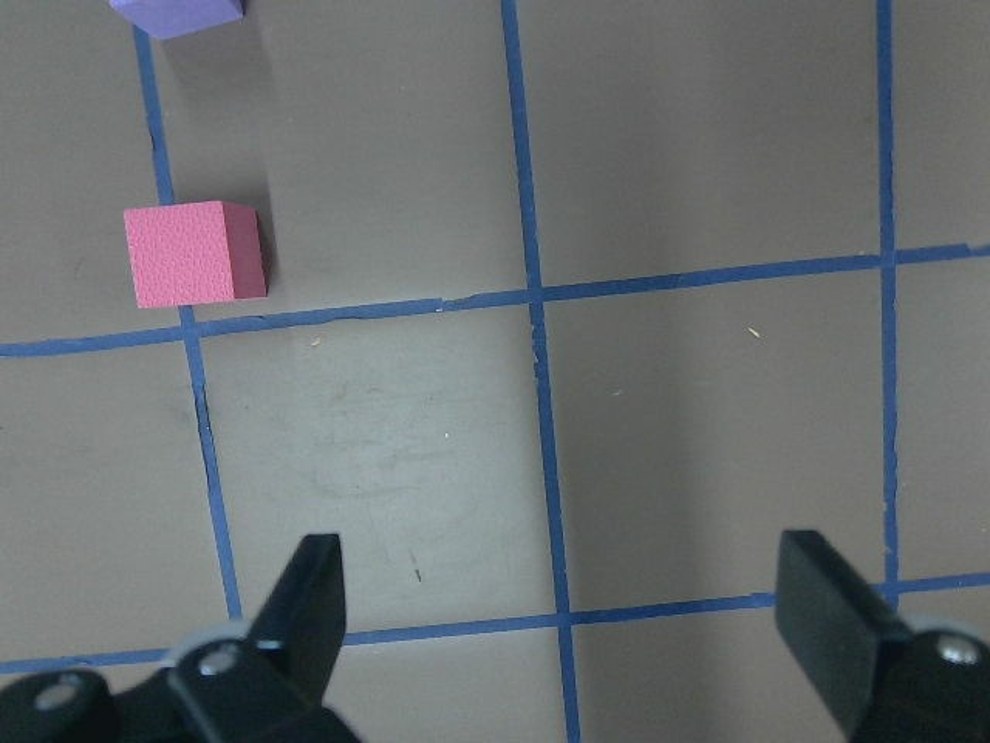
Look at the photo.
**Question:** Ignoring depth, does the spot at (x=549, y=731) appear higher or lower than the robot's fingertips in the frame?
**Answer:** The spot at (x=549, y=731) is lower in the frame.

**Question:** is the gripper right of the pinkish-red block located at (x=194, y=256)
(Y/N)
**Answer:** Y

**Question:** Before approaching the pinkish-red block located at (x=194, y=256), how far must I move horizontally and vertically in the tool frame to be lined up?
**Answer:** Move 205 millimetres left and 48 millimetres up.

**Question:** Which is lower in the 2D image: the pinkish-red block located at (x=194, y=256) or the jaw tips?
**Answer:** In the 2D image, the jaw tips appear lower than the pinkish-red block located at (x=194, y=256).

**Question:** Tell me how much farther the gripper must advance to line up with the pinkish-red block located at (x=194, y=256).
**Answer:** Still 284 millimetres.

